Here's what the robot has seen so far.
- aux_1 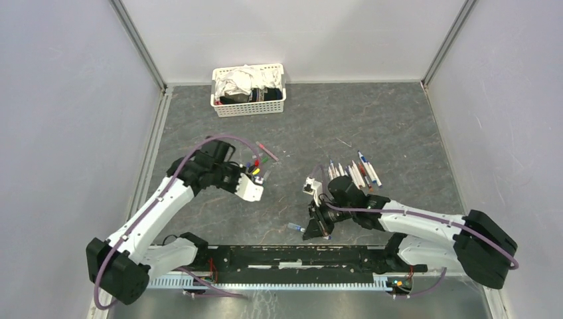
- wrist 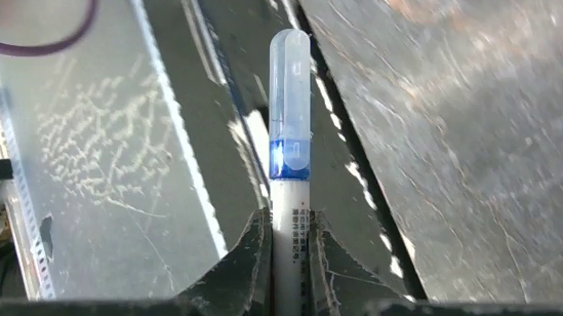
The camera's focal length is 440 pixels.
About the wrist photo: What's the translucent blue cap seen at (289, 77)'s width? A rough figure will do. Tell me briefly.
Probably around 11 millimetres.

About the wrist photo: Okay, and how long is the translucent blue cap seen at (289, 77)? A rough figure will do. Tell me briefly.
Somewhere around 42 millimetres.

